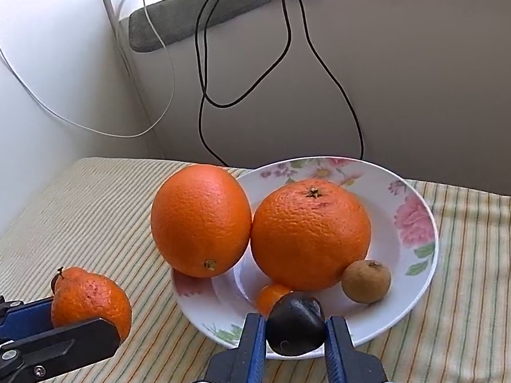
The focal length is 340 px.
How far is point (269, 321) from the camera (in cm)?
11.6
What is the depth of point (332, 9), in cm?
35.6
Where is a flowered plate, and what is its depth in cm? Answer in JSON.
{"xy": [216, 305], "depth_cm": 20.8}
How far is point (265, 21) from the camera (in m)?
0.40
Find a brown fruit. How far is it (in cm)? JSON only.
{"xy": [367, 277], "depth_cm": 18.0}
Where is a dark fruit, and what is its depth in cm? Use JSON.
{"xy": [296, 323], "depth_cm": 11.0}
